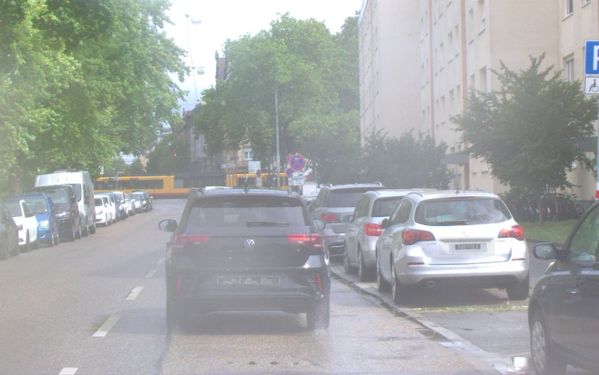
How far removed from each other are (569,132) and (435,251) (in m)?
25.6

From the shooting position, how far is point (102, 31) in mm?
35614

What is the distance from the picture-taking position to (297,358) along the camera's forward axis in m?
14.7

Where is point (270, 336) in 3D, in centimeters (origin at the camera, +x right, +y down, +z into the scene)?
(-29, 152, 1598)

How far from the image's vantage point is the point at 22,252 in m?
37.0

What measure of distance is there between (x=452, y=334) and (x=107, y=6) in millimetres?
18381

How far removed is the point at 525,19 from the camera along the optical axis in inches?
2345

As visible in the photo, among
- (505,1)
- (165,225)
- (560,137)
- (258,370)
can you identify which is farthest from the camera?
(505,1)

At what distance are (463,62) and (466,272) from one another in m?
57.1

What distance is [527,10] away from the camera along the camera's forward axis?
59.6 metres

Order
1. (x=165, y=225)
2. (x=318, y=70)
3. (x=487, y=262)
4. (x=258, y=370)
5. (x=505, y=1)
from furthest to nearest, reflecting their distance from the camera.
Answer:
(x=505, y=1) > (x=318, y=70) > (x=487, y=262) > (x=165, y=225) > (x=258, y=370)

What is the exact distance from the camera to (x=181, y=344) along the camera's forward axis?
15507 mm

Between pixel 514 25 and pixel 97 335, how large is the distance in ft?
148

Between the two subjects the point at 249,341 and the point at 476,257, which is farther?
the point at 476,257

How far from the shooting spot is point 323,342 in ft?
51.7

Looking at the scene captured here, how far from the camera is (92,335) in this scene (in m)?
15.7

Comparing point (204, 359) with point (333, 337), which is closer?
point (204, 359)

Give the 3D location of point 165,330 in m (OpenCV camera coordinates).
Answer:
(-1.36, 1.43, 15.65)

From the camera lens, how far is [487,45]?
215 feet

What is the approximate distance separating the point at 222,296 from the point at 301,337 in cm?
92

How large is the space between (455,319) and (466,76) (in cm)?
5550

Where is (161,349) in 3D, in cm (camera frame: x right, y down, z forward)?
(-135, 157, 1513)

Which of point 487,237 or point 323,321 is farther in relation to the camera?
point 487,237
